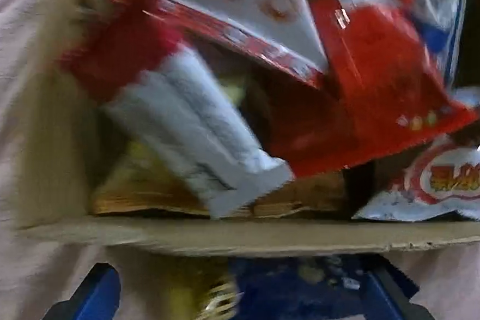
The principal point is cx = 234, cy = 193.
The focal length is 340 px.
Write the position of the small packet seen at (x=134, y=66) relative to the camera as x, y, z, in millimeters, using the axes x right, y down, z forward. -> [-32, -35, 97]
